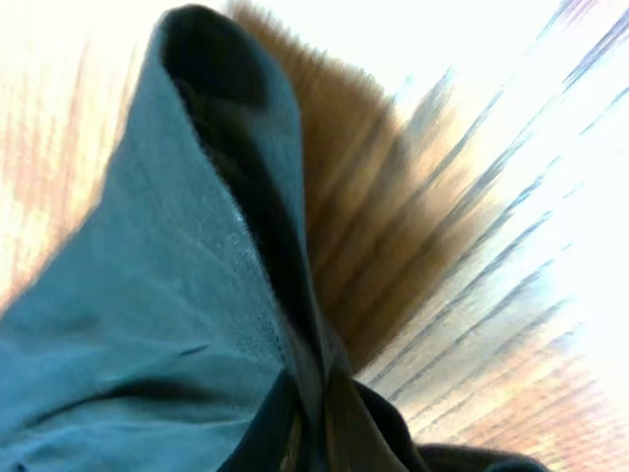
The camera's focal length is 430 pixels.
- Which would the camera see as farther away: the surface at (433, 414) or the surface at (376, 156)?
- The surface at (433, 414) is deeper.
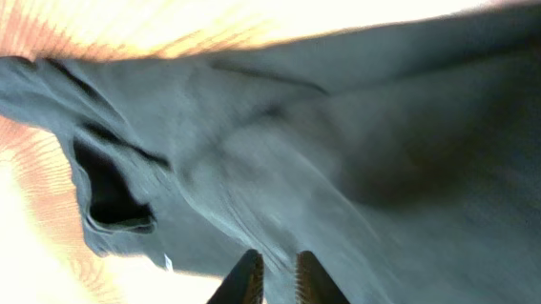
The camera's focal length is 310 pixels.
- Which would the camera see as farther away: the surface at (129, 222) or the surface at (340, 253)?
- The surface at (129, 222) is deeper.
